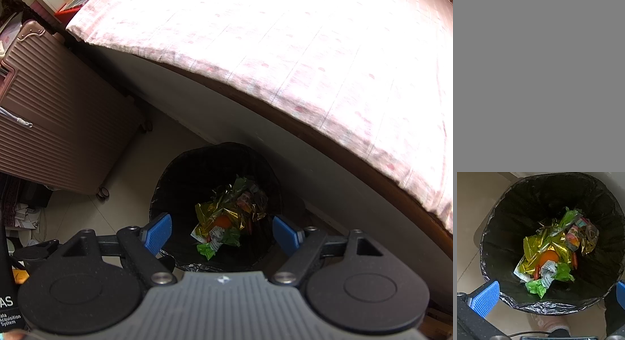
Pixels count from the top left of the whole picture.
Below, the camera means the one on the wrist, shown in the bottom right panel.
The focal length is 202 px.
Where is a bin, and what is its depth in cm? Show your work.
Location: (517, 215)
Endpoints: (548, 174), (557, 316)
Apparent span = √((557 − 548)² + (316 − 174)²) = 142 px
Actual span ≈ 28.0 cm
Depth = focal length × actual span / apparent span = 202 × 28.0 / 142 = 39.8 cm
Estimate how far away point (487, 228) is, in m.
0.367
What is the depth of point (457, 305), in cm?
8.1
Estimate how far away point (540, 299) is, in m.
0.436
